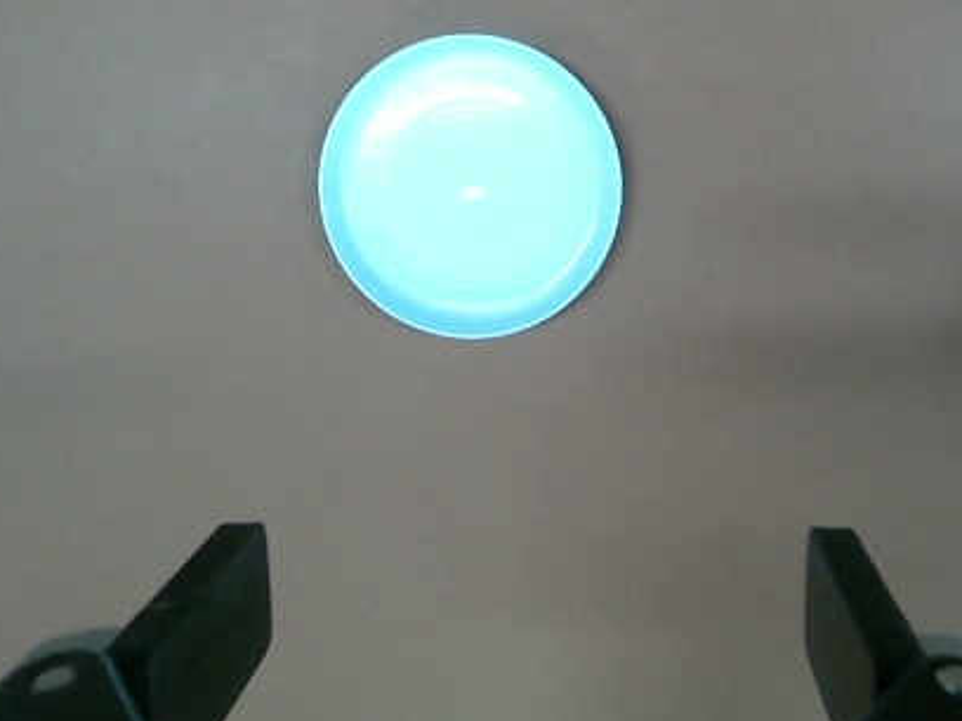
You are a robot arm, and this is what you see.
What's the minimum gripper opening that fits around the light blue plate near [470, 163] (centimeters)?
In reality, the light blue plate near [470, 163] is 18.7 centimeters wide.

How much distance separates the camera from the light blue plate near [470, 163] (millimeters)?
The z-distance from the camera to the light blue plate near [470, 163] is 572 millimeters.

